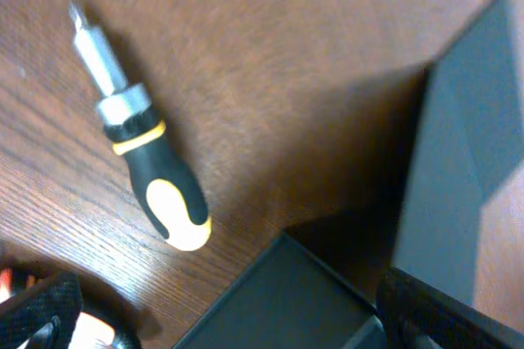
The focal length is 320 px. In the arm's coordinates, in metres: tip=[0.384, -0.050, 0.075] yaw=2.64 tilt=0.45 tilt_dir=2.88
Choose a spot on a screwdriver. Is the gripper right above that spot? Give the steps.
Screwdriver: pixel (164, 182)
Where the gripper would land: (175, 209)
Gap right in the image ≈ -0.004 m
Gap up in the image ≈ 0.013 m
Image right, in the arm's axes = (cos(yaw), sin(yaw)) = (cos(2.64), sin(2.64)) = (-0.877, 0.481)
Image up, in the arm's axes = (-sin(yaw), cos(yaw)) = (-0.481, -0.877)
Move = gap right · image right + gap up · image up = -0.004 · (-0.877, 0.481) + 0.013 · (-0.481, -0.877) = (-0.003, -0.013) m
Target = tip + move = (0.384, -0.050) + (-0.003, -0.013) = (0.381, -0.063) m
Distance to move = √((-0.003)² + (-0.013)²) = 0.013 m
Lined up (within 0.02 m)? 0.013 < 0.02, so yes
